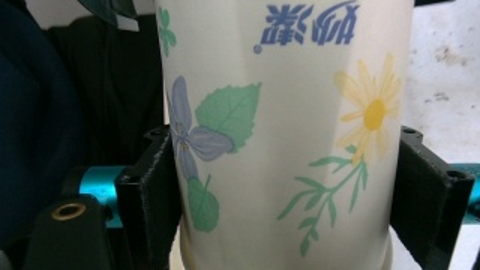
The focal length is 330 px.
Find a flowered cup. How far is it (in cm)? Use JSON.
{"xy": [285, 54], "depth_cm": 6.4}
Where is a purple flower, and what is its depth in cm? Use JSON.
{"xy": [201, 140], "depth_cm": 7.5}
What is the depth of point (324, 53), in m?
0.06
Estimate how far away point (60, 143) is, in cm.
25.6
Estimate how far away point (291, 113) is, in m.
0.07
